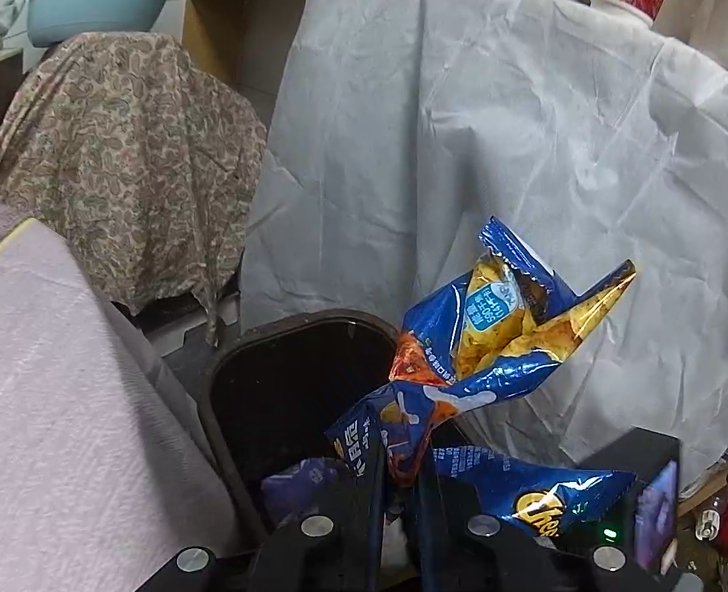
Input: Find the depth of the white sheet @ column 532, row 167.
Output: 31.3 cm
Input: Find the depth of the spot at pixel column 653, row 107.
Output: 24.3 cm
Input: Find the depth of the spot at pixel column 172, row 359.
Output: 96.2 cm
Input: Find the depth of the dark trash bin @ column 242, row 365.
Output: 38.9 cm
